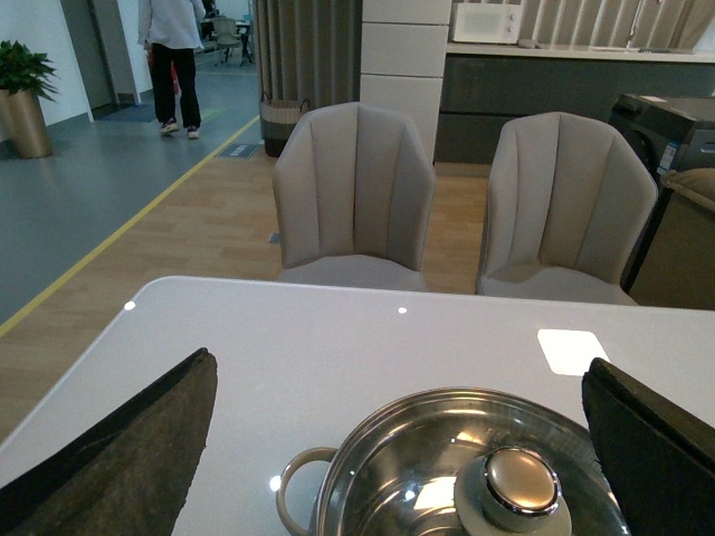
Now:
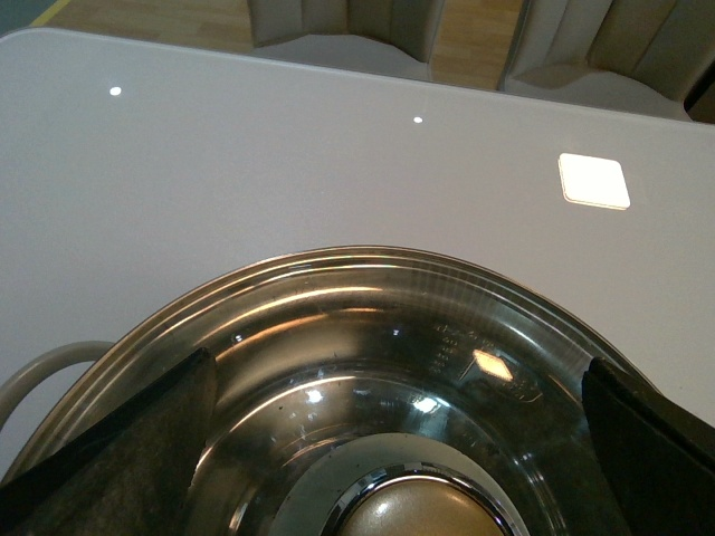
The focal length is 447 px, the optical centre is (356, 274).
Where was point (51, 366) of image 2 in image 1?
[299, 462]
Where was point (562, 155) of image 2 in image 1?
[539, 332]
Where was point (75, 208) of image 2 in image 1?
[220, 392]
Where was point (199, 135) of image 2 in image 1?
[292, 339]
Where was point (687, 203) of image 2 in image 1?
[627, 357]
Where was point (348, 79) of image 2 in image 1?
[383, 295]
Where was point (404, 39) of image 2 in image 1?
[400, 256]
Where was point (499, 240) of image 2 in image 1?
[508, 392]
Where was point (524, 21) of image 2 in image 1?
[487, 239]
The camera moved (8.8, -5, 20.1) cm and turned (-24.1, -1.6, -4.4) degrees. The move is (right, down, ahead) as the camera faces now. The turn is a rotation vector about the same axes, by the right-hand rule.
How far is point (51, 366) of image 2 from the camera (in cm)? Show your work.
In image 1: (299, 462)
Lens distortion: small
With the camera's turn undone = (299, 462) rotated by (24.1, 1.6, 4.4) degrees = (309, 260)
Disparity in x = 309 - 51 = 258 px
Pixels from centre = 309 - 356 = -47 px
Depth = (focal length * move right - pixels from centre * move ahead) / disparity = (447 * 8.8 - (-47) * 20.1) / 258 = (3933.6 - (-944.7)) / 258 = 4878.3 / 258 = 18.9 cm
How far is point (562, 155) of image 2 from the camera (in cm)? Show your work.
In image 1: (539, 332)
Lens distortion: small
With the camera's turn undone = (539, 332) rotated by (24.1, 1.6, 4.4) degrees = (562, 155)
Disparity in x = 562 - 562 = 0 px, too small to triangulate
Depth by eye ≈ 46.9 cm
